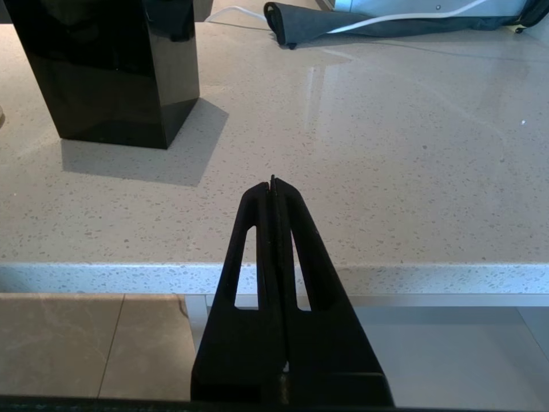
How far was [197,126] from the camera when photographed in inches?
16.73

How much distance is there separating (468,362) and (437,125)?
1.015 m

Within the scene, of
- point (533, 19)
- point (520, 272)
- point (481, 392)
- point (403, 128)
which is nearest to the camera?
point (520, 272)

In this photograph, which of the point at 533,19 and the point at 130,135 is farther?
the point at 533,19

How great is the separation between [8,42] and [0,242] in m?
0.509

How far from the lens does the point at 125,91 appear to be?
1.130 feet

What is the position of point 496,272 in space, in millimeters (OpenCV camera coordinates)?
(176, 53, 308)

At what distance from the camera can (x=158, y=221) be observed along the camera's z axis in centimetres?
31.1

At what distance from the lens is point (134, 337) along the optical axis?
3.652 ft

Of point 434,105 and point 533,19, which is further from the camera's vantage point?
point 533,19

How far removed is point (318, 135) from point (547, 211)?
22.5 centimetres

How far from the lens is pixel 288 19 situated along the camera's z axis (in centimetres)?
60.7

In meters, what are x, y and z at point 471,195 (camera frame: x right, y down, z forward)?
(0.184, -0.009, 0.363)

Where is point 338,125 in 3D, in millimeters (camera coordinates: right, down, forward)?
(74, -95, 443)

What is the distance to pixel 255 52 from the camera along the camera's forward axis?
59.7cm

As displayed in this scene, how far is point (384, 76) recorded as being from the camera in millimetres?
551

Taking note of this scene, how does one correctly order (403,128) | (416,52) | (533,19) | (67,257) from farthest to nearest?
1. (533,19)
2. (416,52)
3. (403,128)
4. (67,257)

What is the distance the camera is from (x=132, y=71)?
0.329 metres

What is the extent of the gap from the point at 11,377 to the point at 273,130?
1125 mm

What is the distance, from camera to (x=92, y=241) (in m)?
0.291

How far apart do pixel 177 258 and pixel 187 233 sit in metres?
0.027

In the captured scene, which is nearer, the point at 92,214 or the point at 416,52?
the point at 92,214

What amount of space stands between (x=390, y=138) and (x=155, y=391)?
0.959m
